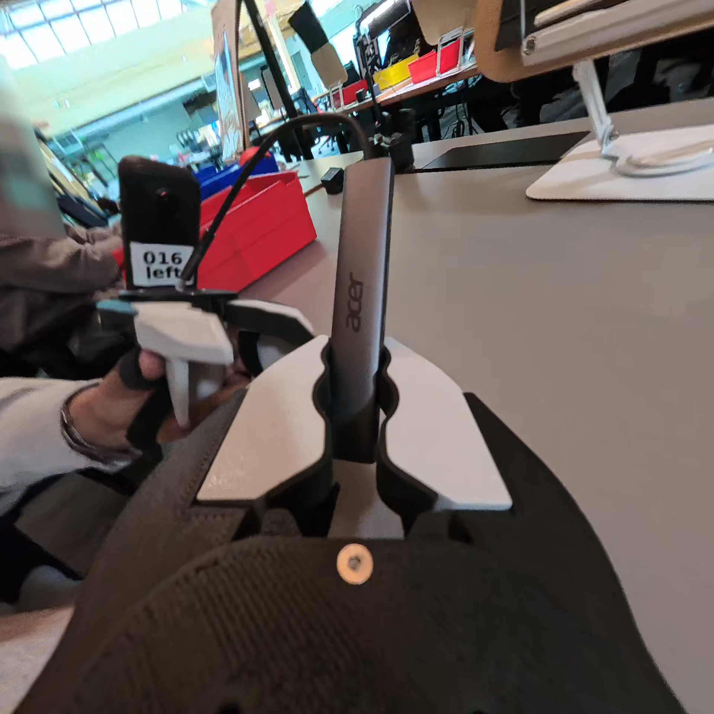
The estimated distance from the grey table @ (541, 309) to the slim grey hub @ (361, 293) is 18.8 cm.
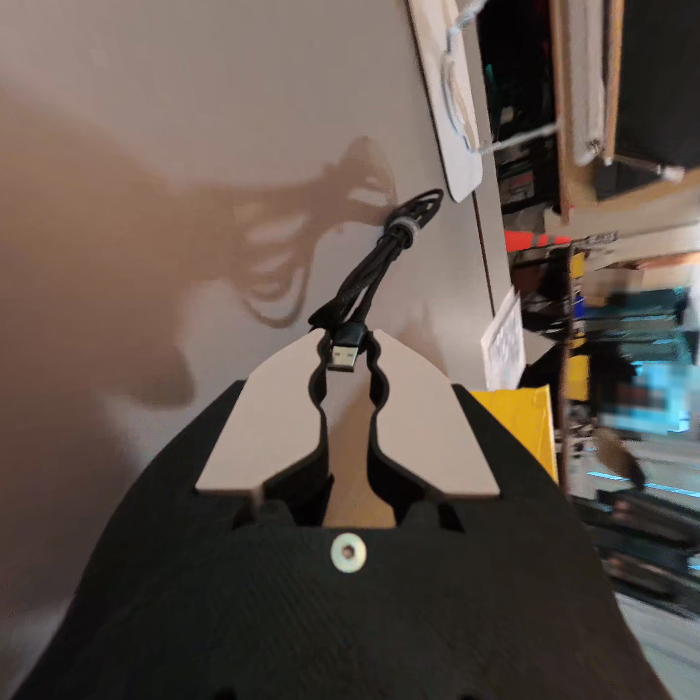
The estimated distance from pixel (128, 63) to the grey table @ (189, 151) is 3.3 cm.
